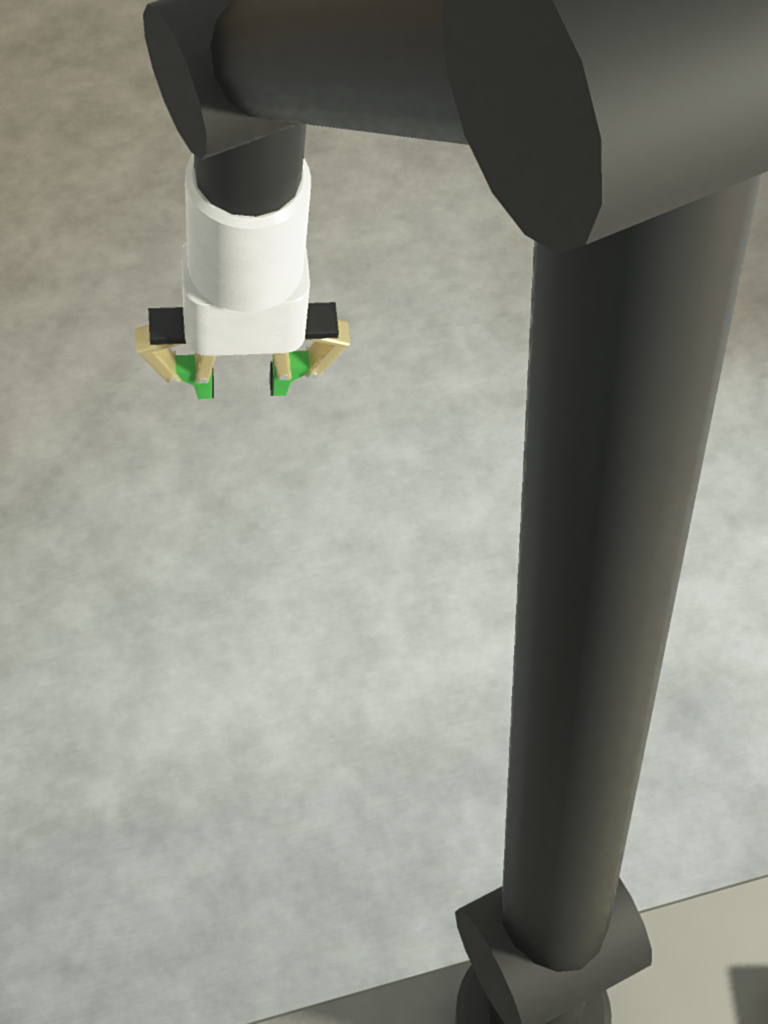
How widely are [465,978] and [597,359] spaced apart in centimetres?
51.2

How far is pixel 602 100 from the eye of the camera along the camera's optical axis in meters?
0.26

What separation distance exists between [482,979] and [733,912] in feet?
0.68

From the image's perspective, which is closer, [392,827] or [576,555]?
[576,555]

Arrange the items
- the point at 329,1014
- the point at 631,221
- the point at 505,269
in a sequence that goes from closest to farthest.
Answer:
the point at 631,221
the point at 329,1014
the point at 505,269

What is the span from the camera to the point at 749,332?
6.684ft

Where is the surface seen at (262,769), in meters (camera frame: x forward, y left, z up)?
(1.690, 0.137, -0.291)

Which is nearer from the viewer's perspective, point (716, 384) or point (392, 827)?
point (716, 384)

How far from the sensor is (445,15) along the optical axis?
294 mm

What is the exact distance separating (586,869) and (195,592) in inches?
51.69

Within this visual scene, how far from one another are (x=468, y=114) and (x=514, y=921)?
1.286 ft

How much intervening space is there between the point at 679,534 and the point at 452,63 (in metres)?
0.15

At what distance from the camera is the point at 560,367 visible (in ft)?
1.11

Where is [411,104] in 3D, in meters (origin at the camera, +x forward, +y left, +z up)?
(0.367, -0.007, 0.100)

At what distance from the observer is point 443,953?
1.57 m

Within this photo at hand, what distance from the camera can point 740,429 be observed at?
6.385 feet

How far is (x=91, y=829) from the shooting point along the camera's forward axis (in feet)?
5.42

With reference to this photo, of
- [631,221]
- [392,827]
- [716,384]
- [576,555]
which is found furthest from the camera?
[392,827]

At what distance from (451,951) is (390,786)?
19.7cm

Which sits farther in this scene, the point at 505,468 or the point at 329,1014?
the point at 505,468

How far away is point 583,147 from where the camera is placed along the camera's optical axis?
0.865 feet

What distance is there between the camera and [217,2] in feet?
1.80

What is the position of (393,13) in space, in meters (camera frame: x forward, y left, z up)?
(0.367, -0.002, 0.123)
